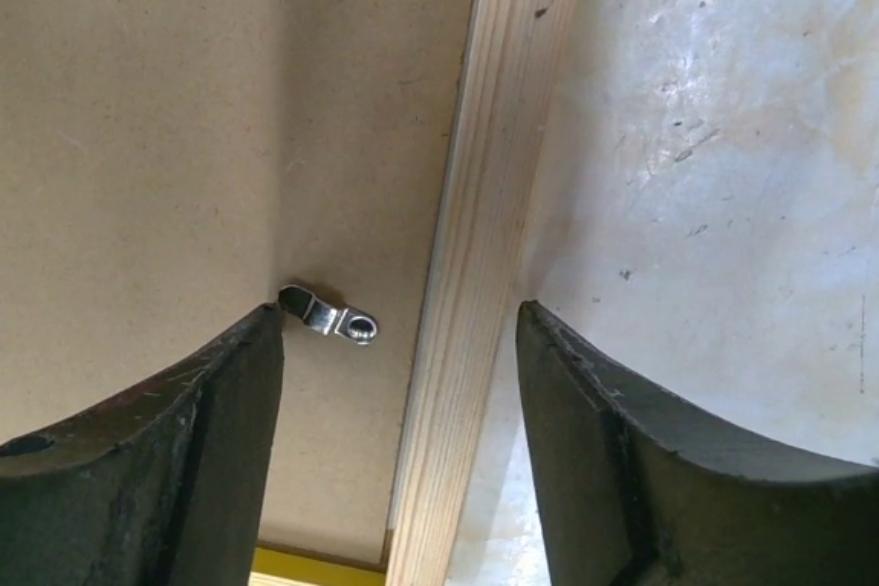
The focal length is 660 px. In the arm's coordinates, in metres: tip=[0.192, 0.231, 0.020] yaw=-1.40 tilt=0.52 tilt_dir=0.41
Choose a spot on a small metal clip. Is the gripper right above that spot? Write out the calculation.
Small metal clip: at (330, 317)
Where the gripper would land: (401, 310)
Error right in the image ~ -0.016 m
Error up in the image ~ -0.002 m
Image right, in the arm's axes = (cos(yaw), sin(yaw)) = (cos(-1.40), sin(-1.40)) = (0.170, -0.985)
Image up, in the arm's axes = (-sin(yaw), cos(yaw)) = (0.985, 0.170)
Move = error right * image right + error up * image up = -0.016 * (0.170, -0.985) + (-0.002) * (0.985, 0.170) = (-0.005, 0.015) m
Target = tip + move = (0.192, 0.231) + (-0.005, 0.015) = (0.187, 0.246) m
Length of the move = sqrt((-0.005)**2 + 0.015**2) = 0.016 m
Lined up (within 0.02 m)? 0.016 < 0.02, so yes
